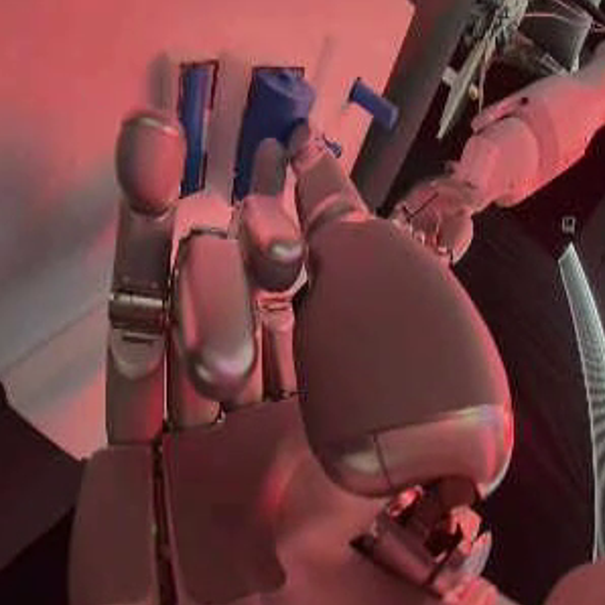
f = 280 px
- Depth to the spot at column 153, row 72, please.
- About 3.2 inches.
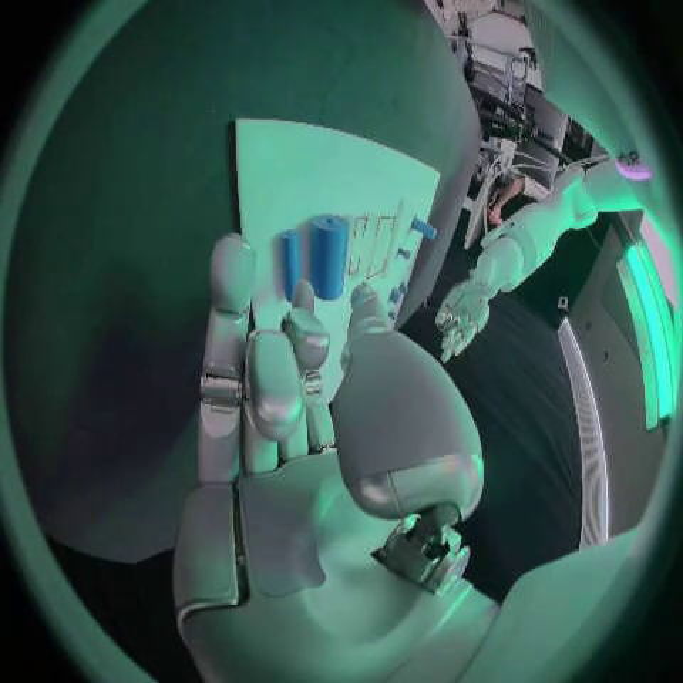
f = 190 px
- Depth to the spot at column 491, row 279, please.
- About 12.1 inches.
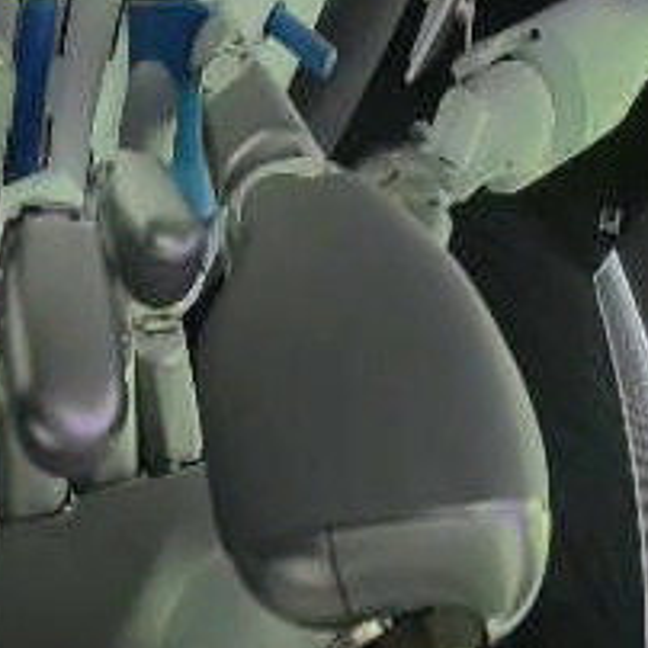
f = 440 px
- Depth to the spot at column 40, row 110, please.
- About 4.1 inches.
